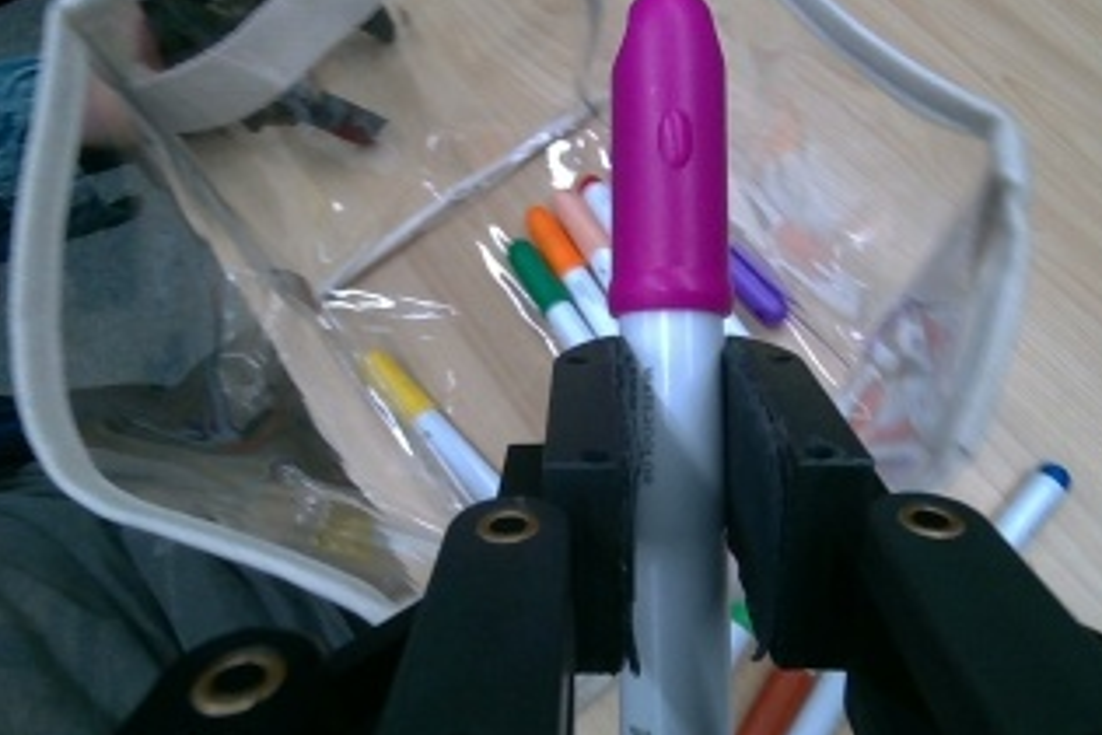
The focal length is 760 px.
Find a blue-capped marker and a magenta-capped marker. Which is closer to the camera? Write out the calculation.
Blue-capped marker: pixel (1037, 495), depth ≈ 32.6 cm
Magenta-capped marker: pixel (666, 110), depth ≈ 11.7 cm
Compare the depths: 11.7 < 32.6
Closer to the camera: magenta-capped marker
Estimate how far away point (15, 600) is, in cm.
32.3
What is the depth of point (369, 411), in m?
0.376
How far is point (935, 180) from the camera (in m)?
0.406
